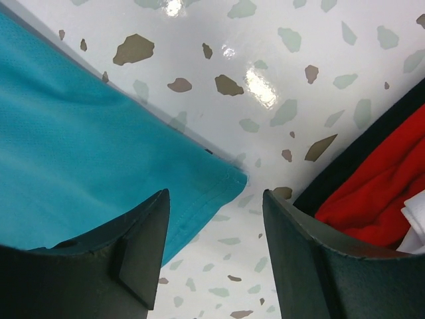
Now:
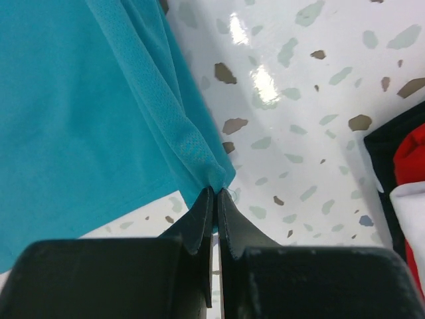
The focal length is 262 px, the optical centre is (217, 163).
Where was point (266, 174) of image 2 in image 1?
[210, 260]
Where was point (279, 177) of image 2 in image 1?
[225, 259]
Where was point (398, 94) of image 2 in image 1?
[306, 159]
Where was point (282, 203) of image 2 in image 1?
[240, 279]
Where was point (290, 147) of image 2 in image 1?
[221, 233]
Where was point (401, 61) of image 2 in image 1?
[292, 132]
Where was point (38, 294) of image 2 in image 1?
on the gripper
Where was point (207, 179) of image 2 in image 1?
moved
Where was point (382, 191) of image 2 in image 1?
hidden
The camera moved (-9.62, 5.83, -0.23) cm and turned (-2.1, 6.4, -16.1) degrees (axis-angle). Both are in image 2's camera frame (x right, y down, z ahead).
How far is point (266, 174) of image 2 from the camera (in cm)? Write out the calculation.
Same point in image 1: (210, 260)
Lens distortion: small
Corrected for the turn = (210, 260) rotated by (2.1, -6.4, 16.1) degrees = (156, 241)
Disparity in x = 156 - 266 = -110 px
Pixels from centre = 156 - 217 = -61 px
Depth = (focal length * move right - pixels from centre * move ahead) / disparity = (262 * (-9.62) - (-61) * (-0.23)) / (-110) = (-2520.44 - 14.03) / (-110) = -2534.47 / (-110) = 23.0 cm
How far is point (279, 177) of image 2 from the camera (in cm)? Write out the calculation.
Same point in image 1: (225, 259)
Lens distortion: small
Corrected for the turn = (225, 259) rotated by (2.1, -6.4, 16.1) degrees = (171, 244)
Disparity in x = 171 - 279 = -108 px
Pixels from centre = 171 - 217 = -46 px
Depth = (focal length * move right - pixels from centre * move ahead) / disparity = (262 * (-9.62) - (-46) * (-0.23)) / (-108) = (-2520.44 - 10.58) / (-108) = -2531.02 / (-108) = 23.4 cm
